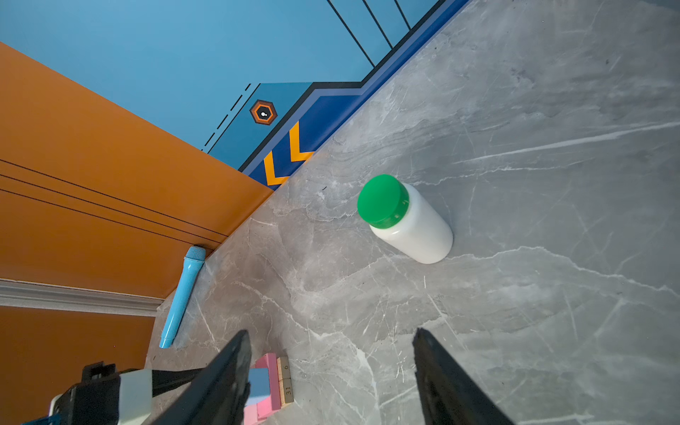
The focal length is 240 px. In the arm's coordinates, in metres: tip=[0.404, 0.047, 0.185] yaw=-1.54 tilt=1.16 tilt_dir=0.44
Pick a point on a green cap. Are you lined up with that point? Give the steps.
Green cap: at (383, 197)
Going straight down, the gripper lands at: (463, 349)
Error right in the image ~ -0.001 m
Error up in the image ~ 0.095 m
Image right, in the arm's axes = (cos(yaw), sin(yaw)) = (cos(-1.54), sin(-1.54)) = (0.031, -1.000)
Image up, in the arm's axes = (-sin(yaw), cos(yaw)) = (1.000, 0.031)
Move = error right * image right + error up * image up = -0.001 * (0.031, -1.000) + 0.095 * (1.000, 0.031) = (0.095, 0.004) m
Goal = tip + move = (0.404, 0.047) + (0.095, 0.004) = (0.499, 0.051) m
Distance to move = sqrt(0.095**2 + 0.004**2) = 0.095 m
Lined up (within 0.02 m)? 0.095 >= 0.02, so no
